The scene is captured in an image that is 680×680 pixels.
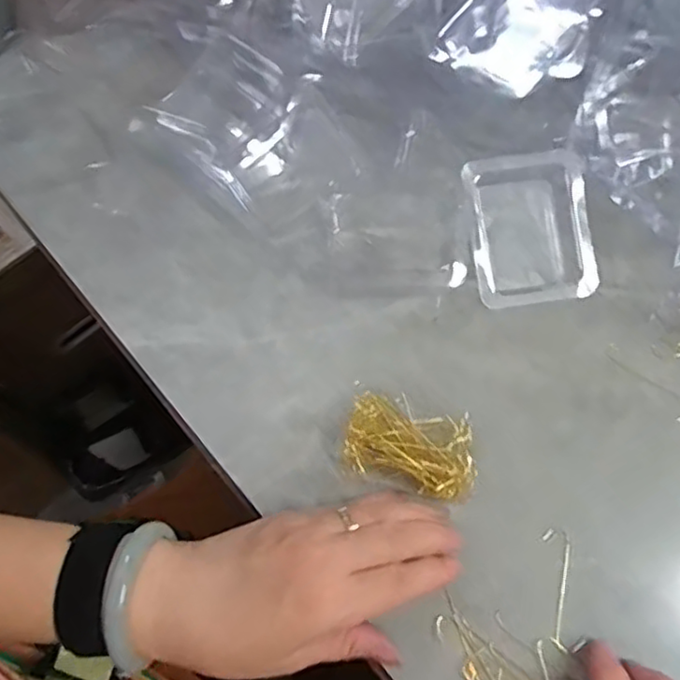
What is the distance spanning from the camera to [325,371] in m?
0.396

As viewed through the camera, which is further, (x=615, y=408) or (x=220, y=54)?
(x=220, y=54)

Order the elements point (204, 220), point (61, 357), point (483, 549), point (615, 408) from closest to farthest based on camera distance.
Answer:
1. point (483, 549)
2. point (615, 408)
3. point (204, 220)
4. point (61, 357)

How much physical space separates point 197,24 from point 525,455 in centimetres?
37.4

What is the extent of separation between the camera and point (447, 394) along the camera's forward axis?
0.391 metres

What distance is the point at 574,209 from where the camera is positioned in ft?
1.404

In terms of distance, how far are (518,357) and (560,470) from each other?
0.071 metres

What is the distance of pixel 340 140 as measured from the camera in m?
0.466

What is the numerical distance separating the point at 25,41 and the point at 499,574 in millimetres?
489

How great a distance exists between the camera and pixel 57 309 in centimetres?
96.4

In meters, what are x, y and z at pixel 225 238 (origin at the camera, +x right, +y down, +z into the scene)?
(-0.076, -0.068, 0.431)

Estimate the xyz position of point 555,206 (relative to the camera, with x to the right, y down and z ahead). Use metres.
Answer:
(0.141, -0.088, 0.434)

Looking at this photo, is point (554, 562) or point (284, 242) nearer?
point (554, 562)

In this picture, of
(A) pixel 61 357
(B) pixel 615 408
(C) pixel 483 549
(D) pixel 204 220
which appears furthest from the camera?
(A) pixel 61 357

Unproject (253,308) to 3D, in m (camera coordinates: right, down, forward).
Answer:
(-0.055, -0.020, 0.410)

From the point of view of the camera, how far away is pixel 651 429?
1.278 ft

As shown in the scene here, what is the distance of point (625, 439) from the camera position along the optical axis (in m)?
0.385

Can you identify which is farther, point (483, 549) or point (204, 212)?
point (204, 212)

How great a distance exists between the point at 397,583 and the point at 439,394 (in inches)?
4.73

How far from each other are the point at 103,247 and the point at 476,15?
279 mm

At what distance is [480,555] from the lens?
0.352m

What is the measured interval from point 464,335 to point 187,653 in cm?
23.8

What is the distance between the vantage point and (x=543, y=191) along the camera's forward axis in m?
0.435
